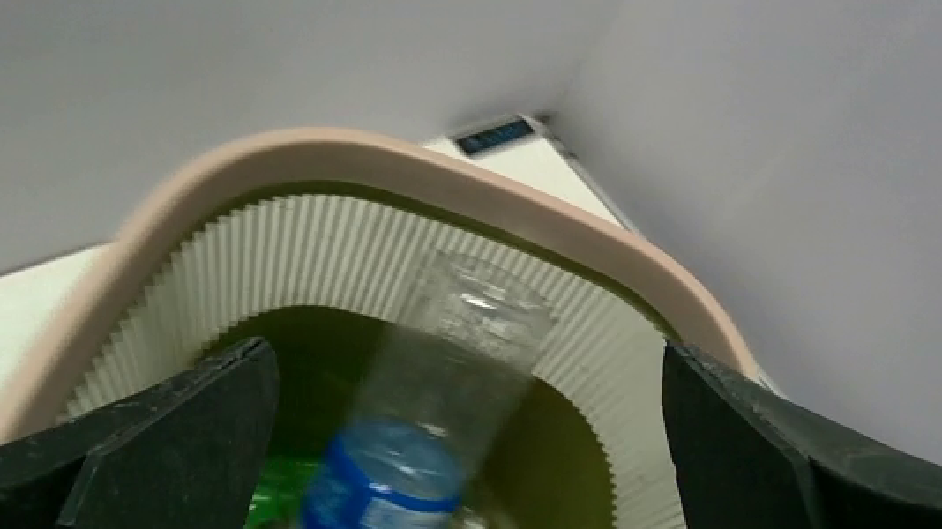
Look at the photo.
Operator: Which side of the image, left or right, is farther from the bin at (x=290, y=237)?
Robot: Right
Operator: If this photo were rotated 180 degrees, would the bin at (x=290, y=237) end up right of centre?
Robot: Yes
